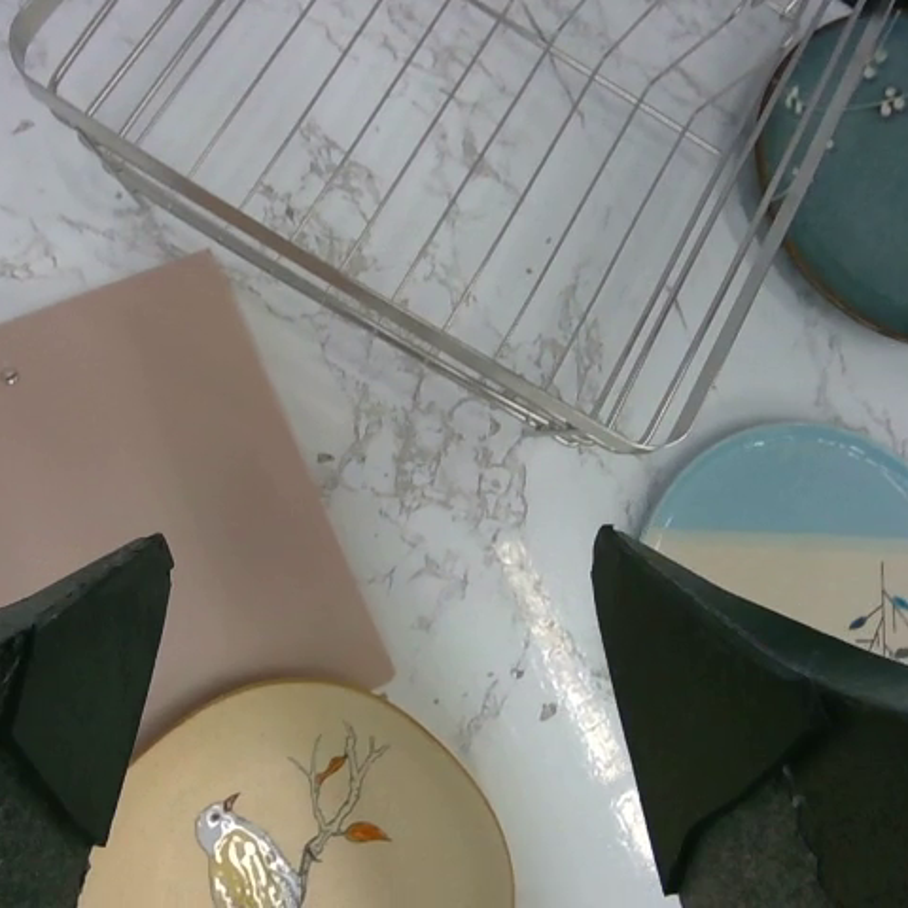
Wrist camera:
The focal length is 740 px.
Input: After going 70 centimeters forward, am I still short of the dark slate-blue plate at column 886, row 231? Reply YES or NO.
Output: NO.
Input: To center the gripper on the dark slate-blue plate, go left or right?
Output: Right.
